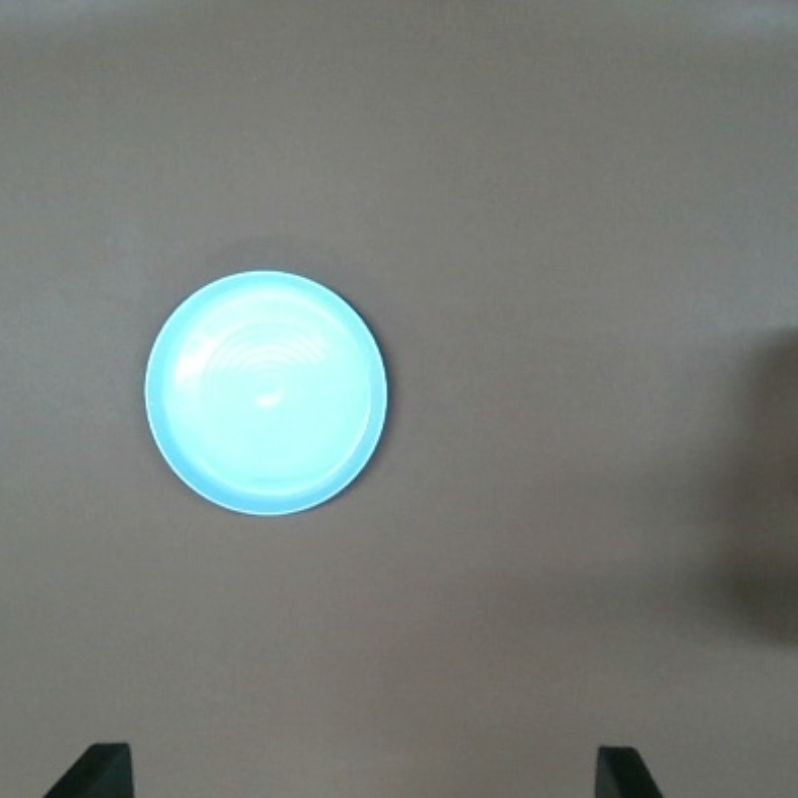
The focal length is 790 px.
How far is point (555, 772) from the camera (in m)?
0.65
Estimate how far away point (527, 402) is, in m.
0.62
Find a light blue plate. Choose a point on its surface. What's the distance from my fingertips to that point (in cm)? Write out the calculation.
Where the fingertips would meet: pixel (364, 791), depth ≈ 16.4 cm
Light blue plate: pixel (266, 373), depth ≈ 60.8 cm
Forward = object depth - fingertip depth = 60.8 - 16.4 = 44.4 cm
Right of the fingertips ≈ -10.4 cm
Down from the fingertips ≈ -15.6 cm
Distance = √(forward² + right² + down²) = √(44.4² + (-10.4)² + (-15.6)²) = 48.2 cm
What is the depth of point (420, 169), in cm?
59.7
